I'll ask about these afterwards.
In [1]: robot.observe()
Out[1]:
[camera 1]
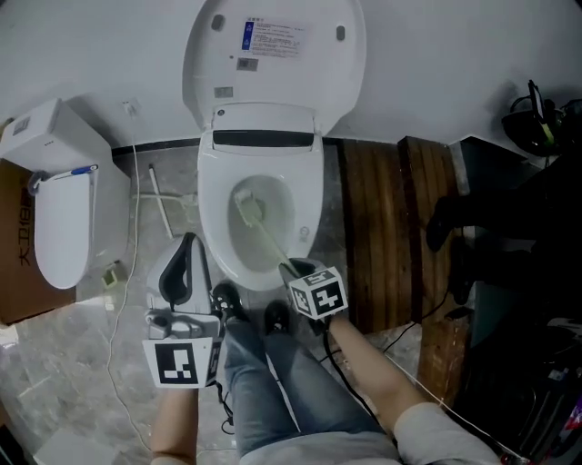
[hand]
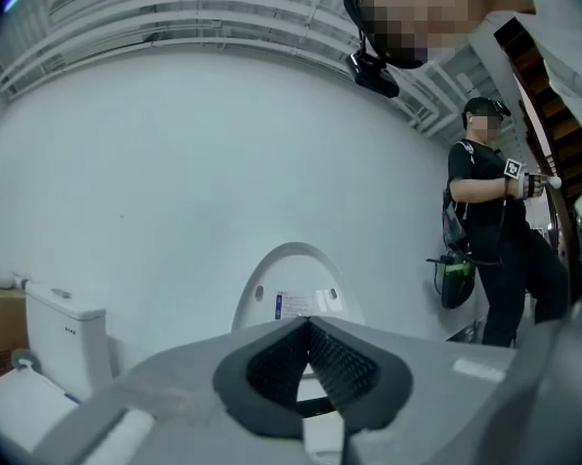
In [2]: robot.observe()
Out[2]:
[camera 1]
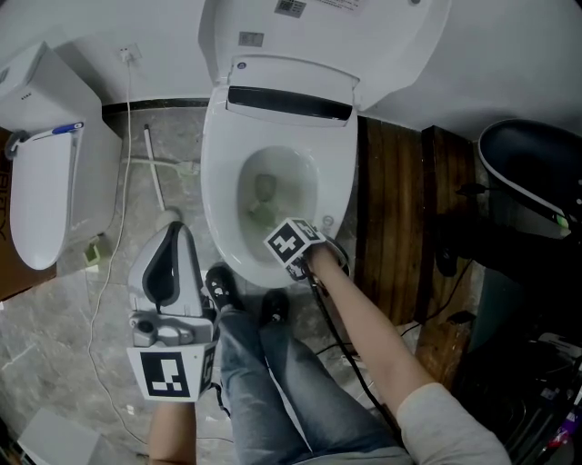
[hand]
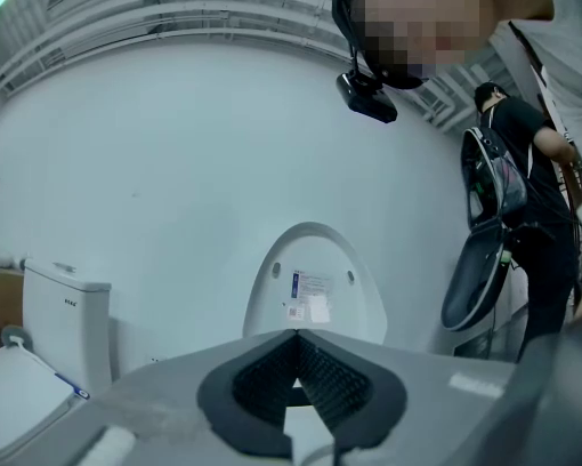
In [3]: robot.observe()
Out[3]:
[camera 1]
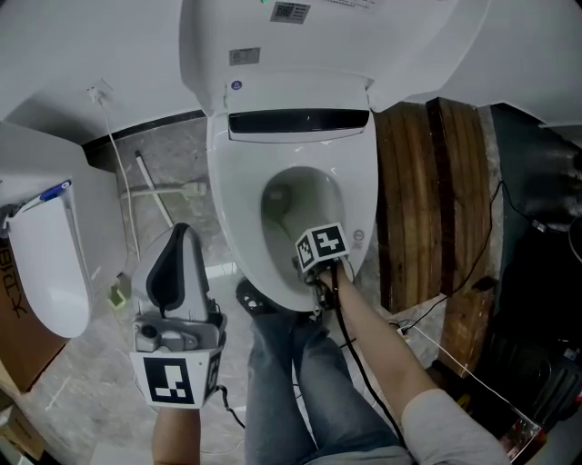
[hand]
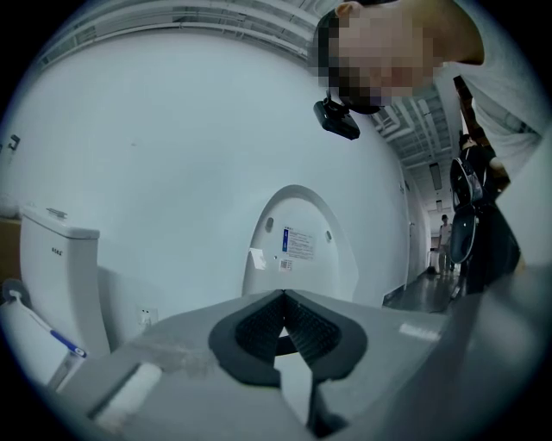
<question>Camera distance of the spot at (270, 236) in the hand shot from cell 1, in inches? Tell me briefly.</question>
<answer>About 24.3 in.</answer>
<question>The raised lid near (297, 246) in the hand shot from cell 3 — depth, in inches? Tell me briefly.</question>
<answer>Roughly 17.6 in.</answer>
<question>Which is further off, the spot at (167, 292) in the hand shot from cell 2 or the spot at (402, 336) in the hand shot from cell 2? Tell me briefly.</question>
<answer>Probably the spot at (402, 336) in the hand shot from cell 2.</answer>
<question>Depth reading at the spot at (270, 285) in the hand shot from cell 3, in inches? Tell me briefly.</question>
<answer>Somewhere near 14.2 in.</answer>
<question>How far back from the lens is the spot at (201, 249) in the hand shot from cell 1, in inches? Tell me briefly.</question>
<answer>21.3 in or so.</answer>
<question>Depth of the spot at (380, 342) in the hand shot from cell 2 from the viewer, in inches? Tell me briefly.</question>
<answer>Somewhere near 16.8 in.</answer>
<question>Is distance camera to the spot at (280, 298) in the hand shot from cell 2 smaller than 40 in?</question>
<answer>yes</answer>
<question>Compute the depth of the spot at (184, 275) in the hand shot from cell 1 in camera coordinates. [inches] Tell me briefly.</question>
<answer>I'd estimate 19.8 in.</answer>
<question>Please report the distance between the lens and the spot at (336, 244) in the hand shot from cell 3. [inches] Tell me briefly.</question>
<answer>The depth is 20.3 in.</answer>
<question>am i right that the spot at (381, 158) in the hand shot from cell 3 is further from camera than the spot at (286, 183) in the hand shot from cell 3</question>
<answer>yes</answer>
